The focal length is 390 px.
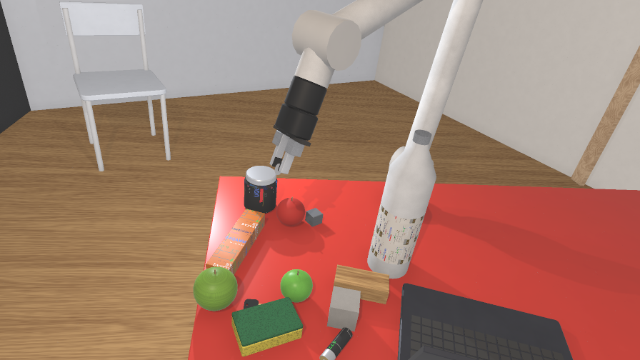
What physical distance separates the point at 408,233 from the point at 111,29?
2.313m

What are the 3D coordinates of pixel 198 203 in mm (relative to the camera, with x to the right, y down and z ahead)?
(-658, 130, 2134)

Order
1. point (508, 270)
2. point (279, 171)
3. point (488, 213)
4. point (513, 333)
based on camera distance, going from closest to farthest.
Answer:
point (279, 171), point (513, 333), point (508, 270), point (488, 213)

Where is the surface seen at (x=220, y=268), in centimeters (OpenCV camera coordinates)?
(-17.5, 15.6, 69.0)

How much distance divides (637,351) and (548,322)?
0.533ft

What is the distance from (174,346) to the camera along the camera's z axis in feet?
4.589

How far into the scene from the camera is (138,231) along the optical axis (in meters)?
1.889

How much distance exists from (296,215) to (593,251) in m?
0.749

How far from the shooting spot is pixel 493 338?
69.7 cm

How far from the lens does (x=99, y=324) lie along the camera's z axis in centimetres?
143.9

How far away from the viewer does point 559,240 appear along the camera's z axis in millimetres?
1002

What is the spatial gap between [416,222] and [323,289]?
0.729 feet

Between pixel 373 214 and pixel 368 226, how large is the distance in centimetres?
5.3

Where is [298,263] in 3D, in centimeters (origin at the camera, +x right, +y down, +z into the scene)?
(-4.6, 17.5, 82.0)

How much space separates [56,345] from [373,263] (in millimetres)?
1215

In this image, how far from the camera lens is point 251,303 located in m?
0.714

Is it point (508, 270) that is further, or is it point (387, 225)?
point (508, 270)

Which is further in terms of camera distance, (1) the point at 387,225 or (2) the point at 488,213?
(2) the point at 488,213

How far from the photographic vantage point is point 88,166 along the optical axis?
2320mm

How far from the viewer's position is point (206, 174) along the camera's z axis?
2395mm

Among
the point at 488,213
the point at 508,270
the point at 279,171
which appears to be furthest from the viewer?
the point at 488,213

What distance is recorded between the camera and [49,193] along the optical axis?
6.753ft

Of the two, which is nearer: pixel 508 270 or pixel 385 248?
pixel 385 248
